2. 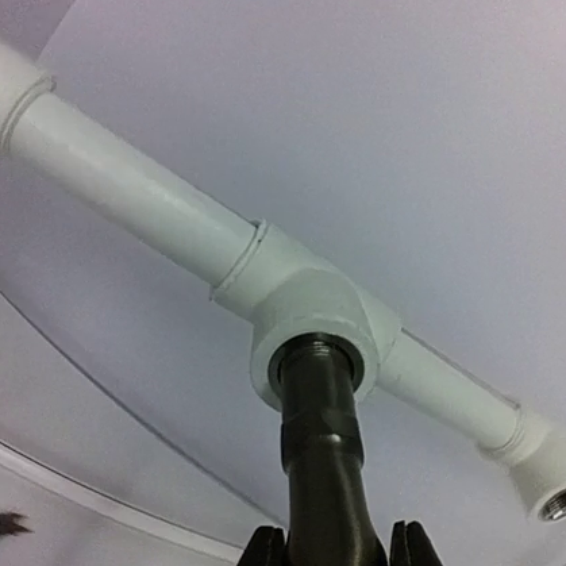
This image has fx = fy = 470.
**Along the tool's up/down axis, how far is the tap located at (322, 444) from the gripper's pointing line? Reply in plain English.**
Seen from the wrist camera, the tap located at (322, 444) sits off the gripper axis vertically, at 2.1 cm up.

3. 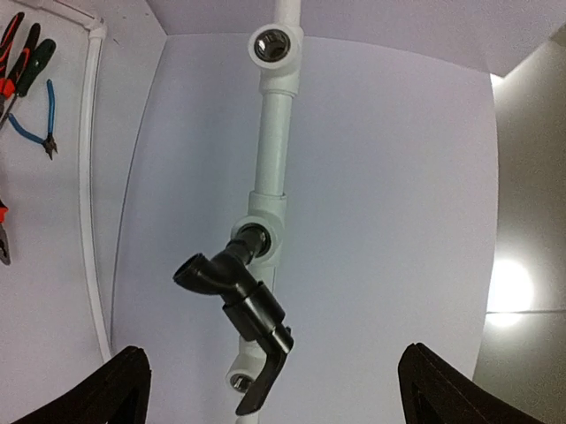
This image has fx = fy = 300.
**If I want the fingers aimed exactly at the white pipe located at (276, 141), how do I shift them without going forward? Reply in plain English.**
The planar move that aligns the end effector with the white pipe located at (276, 141) is 0.2 cm right and 3.2 cm up.

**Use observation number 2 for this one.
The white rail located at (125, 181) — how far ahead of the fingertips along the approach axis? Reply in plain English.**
Depth-wise, along the approach, the white rail located at (125, 181) lies in front of the fingers by 7.9 cm.

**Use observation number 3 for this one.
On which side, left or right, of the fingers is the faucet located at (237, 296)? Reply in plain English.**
To grasp the faucet located at (237, 296), the jaws have to slide left.

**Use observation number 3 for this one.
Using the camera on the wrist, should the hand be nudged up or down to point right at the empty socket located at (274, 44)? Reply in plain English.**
To point right at the empty socket located at (274, 44), the image-frame shift for the gripper is up.

